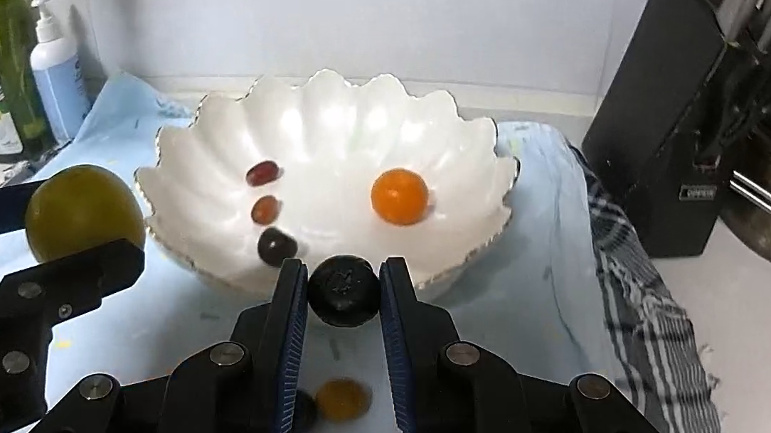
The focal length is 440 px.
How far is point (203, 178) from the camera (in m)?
0.360
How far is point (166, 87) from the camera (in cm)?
48.1
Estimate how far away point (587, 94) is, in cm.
42.5
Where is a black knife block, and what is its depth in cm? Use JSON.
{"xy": [642, 136], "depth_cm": 29.6}
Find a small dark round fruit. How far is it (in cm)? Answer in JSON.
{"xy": [342, 286], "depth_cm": 11.3}
